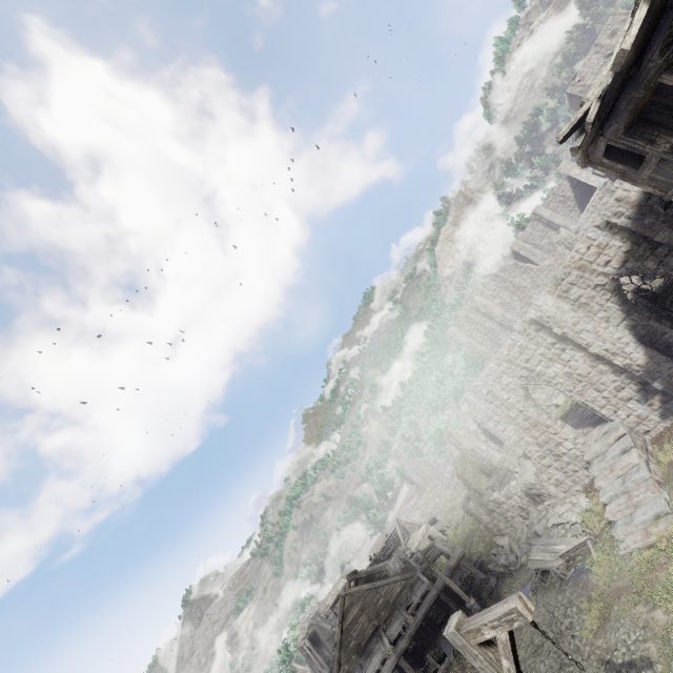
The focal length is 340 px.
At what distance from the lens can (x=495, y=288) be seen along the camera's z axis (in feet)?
119

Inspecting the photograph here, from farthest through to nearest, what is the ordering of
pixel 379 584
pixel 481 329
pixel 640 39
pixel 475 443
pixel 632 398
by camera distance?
1. pixel 481 329
2. pixel 475 443
3. pixel 379 584
4. pixel 632 398
5. pixel 640 39

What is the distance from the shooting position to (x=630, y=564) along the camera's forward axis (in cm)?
1231

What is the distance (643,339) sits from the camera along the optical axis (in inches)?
569

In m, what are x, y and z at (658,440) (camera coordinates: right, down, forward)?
(14.37, 4.62, 15.00)

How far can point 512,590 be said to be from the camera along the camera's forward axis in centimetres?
1838

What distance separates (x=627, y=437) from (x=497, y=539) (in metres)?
11.2

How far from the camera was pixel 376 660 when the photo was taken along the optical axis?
65.6ft

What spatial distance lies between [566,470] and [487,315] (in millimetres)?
22254

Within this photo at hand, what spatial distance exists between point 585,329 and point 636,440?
5.51 meters

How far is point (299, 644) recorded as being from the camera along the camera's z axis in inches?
1967

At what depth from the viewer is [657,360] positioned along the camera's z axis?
46.3ft

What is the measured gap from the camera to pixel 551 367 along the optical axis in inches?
672

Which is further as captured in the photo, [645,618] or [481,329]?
[481,329]

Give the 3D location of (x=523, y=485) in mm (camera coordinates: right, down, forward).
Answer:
(10877, 8671, 19609)

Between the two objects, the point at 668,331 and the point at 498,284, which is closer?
the point at 668,331

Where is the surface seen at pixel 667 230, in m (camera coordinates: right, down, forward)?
(12.39, -3.96, 12.61)

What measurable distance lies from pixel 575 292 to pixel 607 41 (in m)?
29.2

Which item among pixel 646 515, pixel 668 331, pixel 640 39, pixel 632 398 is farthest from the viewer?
pixel 632 398

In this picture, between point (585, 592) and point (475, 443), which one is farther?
point (475, 443)

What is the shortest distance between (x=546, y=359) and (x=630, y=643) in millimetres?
10799

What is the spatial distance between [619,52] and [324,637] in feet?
214

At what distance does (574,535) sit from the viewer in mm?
16641
